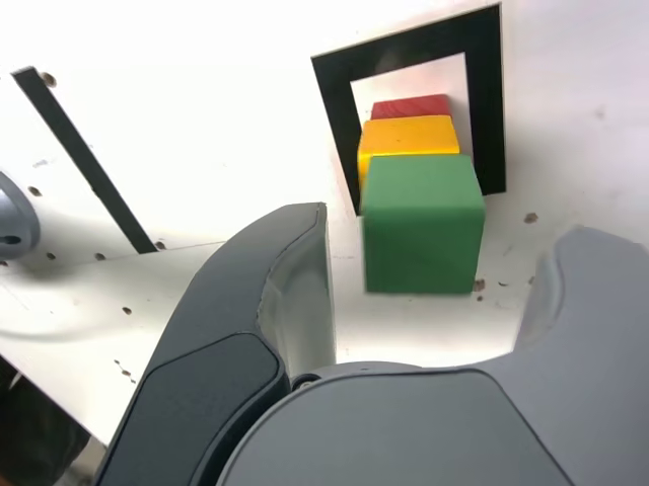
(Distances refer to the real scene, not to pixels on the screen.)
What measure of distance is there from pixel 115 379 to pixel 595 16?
543 mm

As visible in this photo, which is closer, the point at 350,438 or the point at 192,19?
the point at 350,438

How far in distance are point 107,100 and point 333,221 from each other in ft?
0.55

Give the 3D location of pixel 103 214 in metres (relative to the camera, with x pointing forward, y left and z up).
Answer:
(0.311, 0.172, 0.023)

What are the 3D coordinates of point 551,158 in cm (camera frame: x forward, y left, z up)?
(23.0, -13.5, 5.0)

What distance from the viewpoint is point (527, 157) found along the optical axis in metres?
0.23

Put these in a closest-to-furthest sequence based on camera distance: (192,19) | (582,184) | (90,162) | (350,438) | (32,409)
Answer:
(350,438) → (192,19) → (582,184) → (90,162) → (32,409)

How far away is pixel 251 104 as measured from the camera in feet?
0.78

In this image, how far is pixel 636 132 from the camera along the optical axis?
0.21 metres

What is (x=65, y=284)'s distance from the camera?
37.2 centimetres

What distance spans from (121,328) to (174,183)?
202mm

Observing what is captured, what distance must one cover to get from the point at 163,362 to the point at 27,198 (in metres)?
0.32

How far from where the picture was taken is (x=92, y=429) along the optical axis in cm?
56.9

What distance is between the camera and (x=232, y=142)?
10.07 inches

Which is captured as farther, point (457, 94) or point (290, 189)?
point (290, 189)

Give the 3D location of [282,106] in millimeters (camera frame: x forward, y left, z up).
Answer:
(237, 23, 82)

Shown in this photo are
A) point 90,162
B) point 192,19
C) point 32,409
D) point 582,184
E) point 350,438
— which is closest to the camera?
point 350,438

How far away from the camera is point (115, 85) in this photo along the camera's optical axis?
24.4 centimetres

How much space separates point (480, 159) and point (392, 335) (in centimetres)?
17.2

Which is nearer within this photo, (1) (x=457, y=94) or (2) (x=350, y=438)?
(2) (x=350, y=438)

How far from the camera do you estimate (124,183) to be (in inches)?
11.40

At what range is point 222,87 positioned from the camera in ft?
0.77

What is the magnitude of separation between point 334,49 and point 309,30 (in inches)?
0.62
